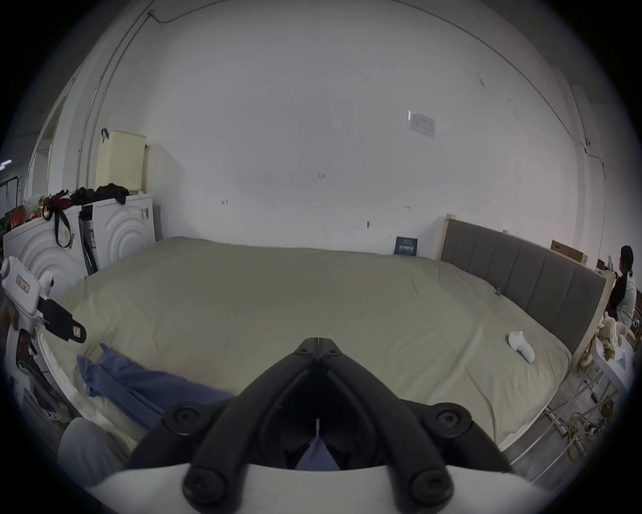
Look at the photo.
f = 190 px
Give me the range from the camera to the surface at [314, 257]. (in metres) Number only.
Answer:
0.993
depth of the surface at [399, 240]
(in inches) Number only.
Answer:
49.8
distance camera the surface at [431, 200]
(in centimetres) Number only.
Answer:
118.1
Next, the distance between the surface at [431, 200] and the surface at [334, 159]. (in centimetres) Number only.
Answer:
74.9
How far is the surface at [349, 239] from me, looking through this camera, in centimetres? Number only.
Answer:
125.0
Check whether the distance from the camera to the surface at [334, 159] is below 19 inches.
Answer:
No.
